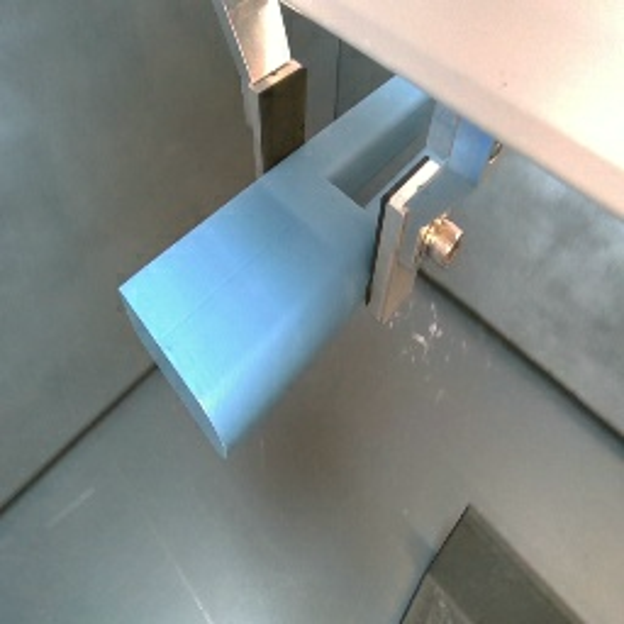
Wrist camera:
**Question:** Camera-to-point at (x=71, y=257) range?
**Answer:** 25.1 centimeters

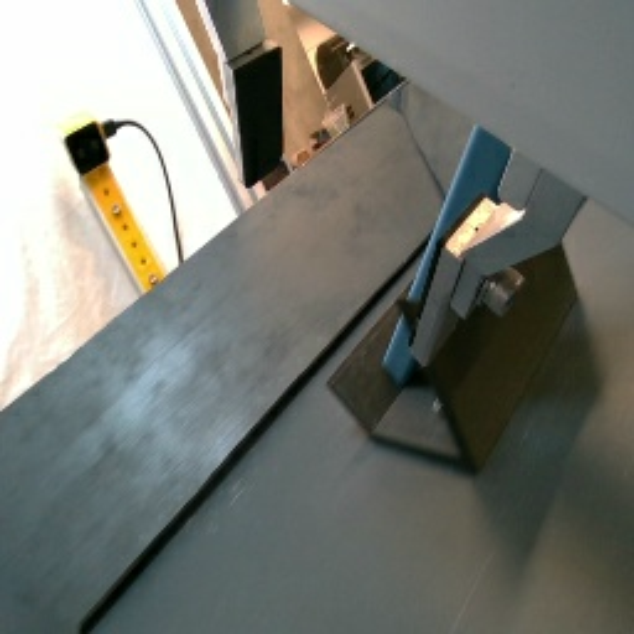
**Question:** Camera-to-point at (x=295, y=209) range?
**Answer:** 51.9 centimeters

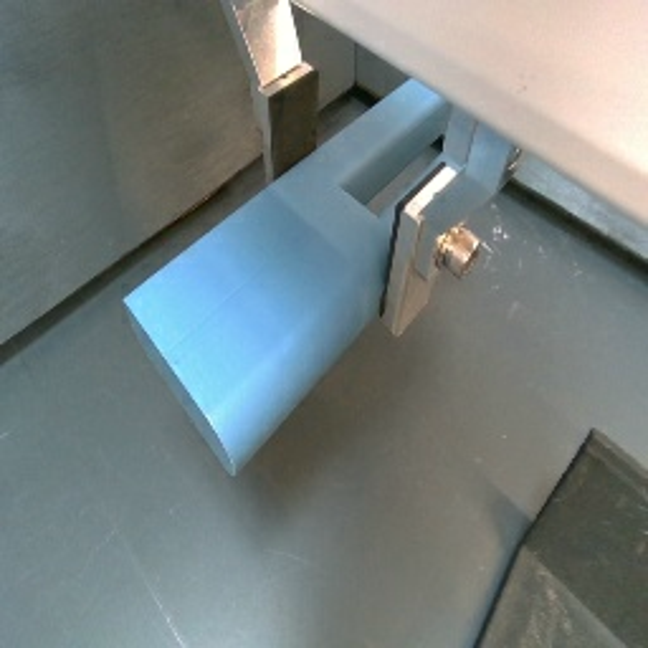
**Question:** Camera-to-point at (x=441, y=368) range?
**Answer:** 19.1 centimeters

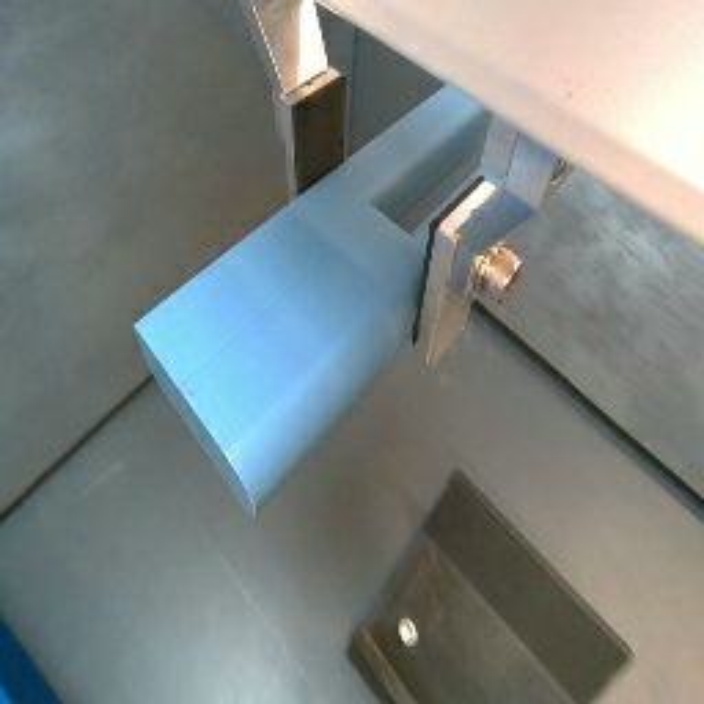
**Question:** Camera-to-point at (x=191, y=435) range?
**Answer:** 32.1 centimeters

